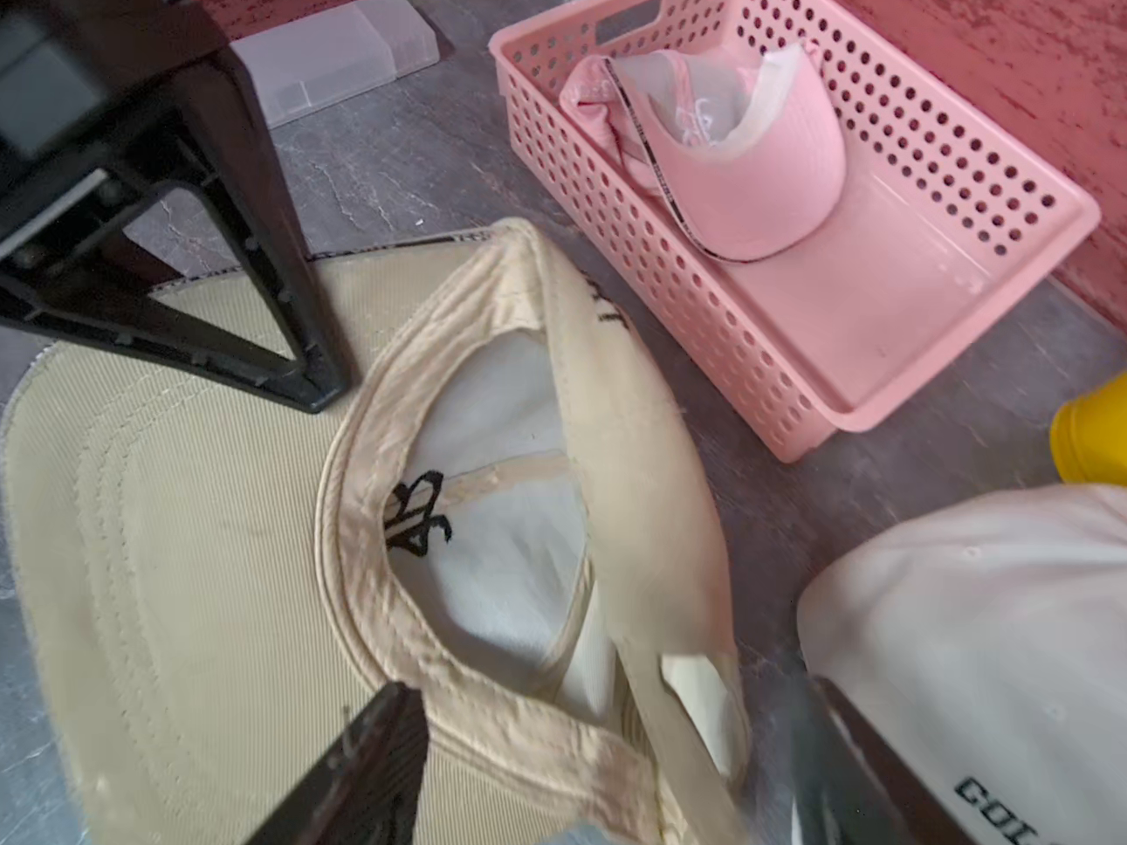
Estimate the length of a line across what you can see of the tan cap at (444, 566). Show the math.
Actual size ≈ 19.6 cm
Edges: (27, 618), (721, 533)
Size in the image = √((721 − 27)² + (618 − 533)²) = 699 px
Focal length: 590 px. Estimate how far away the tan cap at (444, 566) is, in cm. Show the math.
Depth = focal length × actual size ÷ size in the image = 590 × 19.6 ÷ 699 = 16.5 cm
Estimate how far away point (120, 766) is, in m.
0.165
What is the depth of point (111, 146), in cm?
10.5
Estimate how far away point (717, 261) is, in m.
0.436
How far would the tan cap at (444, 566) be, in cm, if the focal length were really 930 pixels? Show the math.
Depth = focal length × actual size ÷ size in the image = 930 × 19.6 ÷ 699 = 26.1 cm
